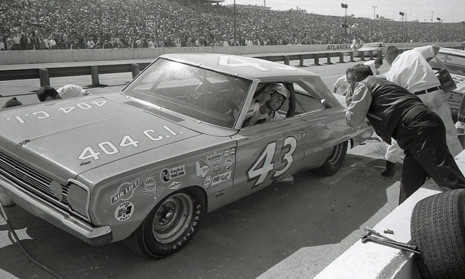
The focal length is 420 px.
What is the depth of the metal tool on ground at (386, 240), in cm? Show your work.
Opposite edges: (361, 235), (418, 247)
Physical span ≈ 32.4 cm
Span in the image = √((418 - 361)² + (247 - 235)²) = 58 px
Depth = focal length · physical span / span in the image = 420 · 32.4 / 58 = 234.6 cm
